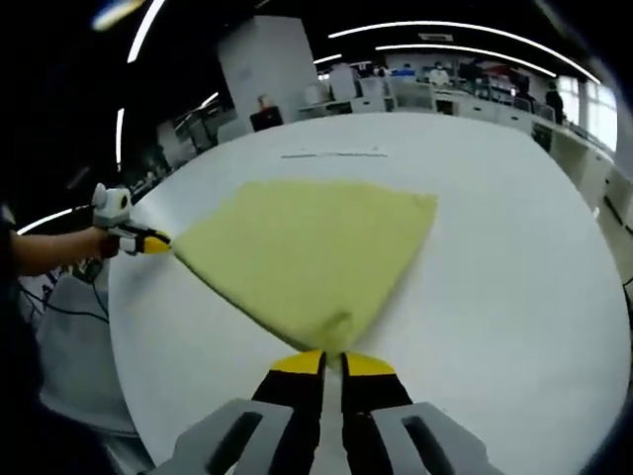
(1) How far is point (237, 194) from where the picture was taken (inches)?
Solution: 15.1 inches
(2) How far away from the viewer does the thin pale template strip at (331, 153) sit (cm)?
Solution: 43.4 centimetres
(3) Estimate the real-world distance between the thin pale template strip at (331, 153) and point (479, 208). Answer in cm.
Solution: 33.6 centimetres
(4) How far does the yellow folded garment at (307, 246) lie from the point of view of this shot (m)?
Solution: 0.211 metres
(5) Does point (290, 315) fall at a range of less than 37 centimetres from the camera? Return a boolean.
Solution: true
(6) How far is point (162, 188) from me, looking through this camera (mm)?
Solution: 949 millimetres
